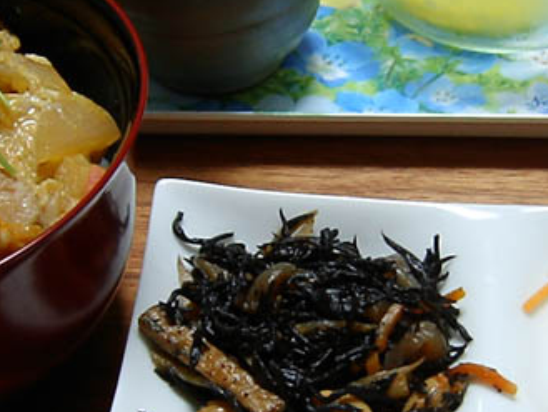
Operator: Do you think the white rectangular plate at (x=527, y=341) or the floral serving tray at (x=478, y=84) is closer to the camera?
Robot: the white rectangular plate
Operator: Let me know the depth of the hijiki seaweed dish at (x=312, y=336). Answer in inches. No need to be exact.
Robot: about 15 inches
Operator: Tell me the distance from the viewpoint to the spot at (x=480, y=122). Answer in inches. No need to be exact.
Robot: about 17 inches
Operator: Depth estimate for the spot at (x=453, y=341), please. Answer in inches. No need to be exact.
Robot: about 15 inches
